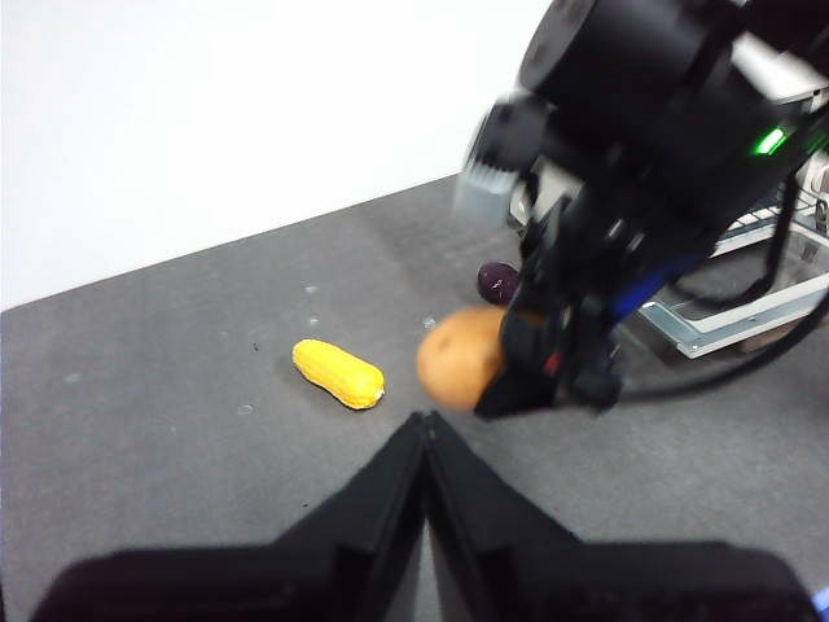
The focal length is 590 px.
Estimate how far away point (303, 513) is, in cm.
52.3
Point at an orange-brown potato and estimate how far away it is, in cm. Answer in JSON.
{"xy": [459, 355], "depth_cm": 33.6}
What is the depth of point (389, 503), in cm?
8.9
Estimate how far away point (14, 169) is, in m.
0.74
